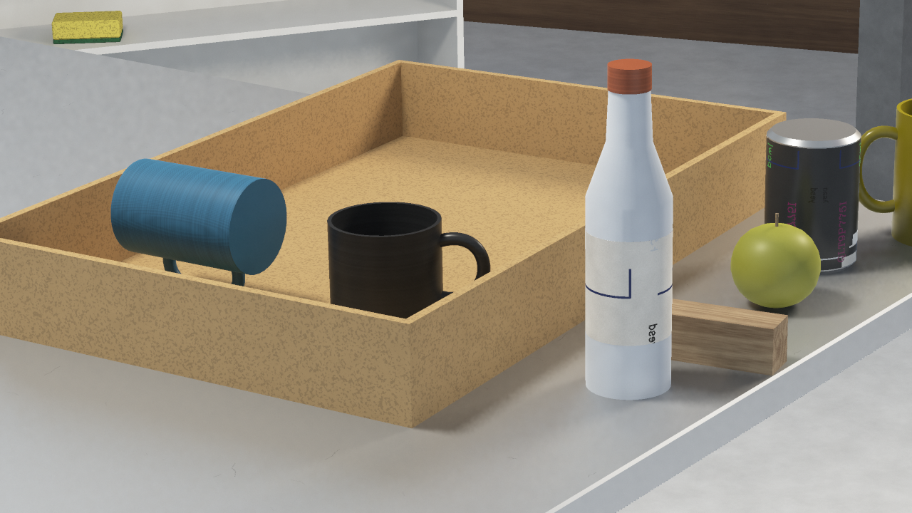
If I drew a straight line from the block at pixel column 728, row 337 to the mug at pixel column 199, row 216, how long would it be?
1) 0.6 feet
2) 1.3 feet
2

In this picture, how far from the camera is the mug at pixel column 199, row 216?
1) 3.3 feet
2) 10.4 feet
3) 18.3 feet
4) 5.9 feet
4

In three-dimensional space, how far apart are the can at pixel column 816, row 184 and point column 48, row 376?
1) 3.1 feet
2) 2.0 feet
2

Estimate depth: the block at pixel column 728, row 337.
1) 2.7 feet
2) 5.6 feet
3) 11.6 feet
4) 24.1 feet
2

